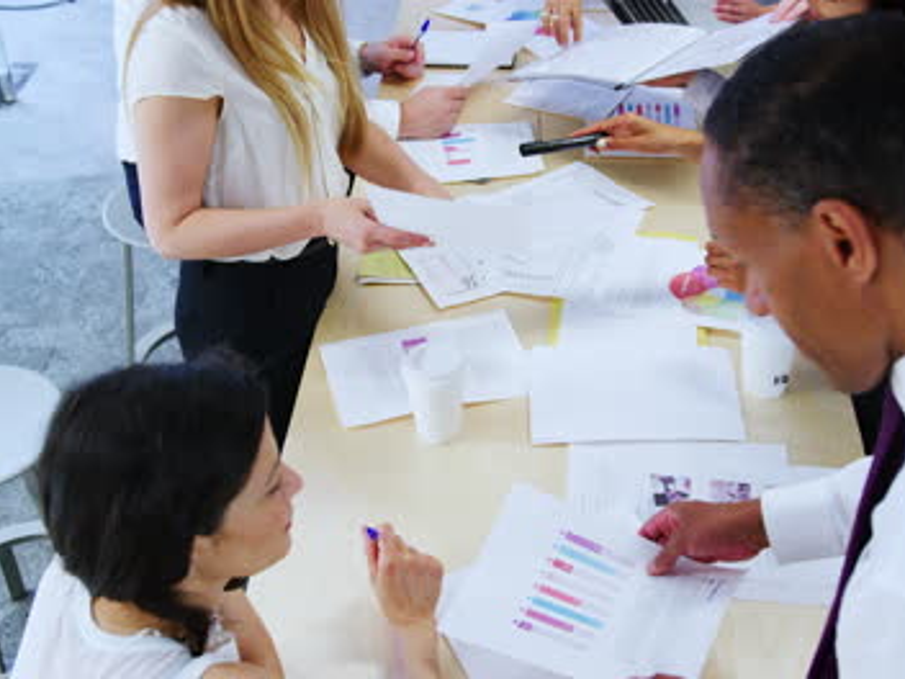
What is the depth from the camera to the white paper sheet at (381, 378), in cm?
145.8
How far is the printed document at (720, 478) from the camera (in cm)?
128.0
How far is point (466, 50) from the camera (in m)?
2.330
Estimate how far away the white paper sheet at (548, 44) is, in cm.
232.0
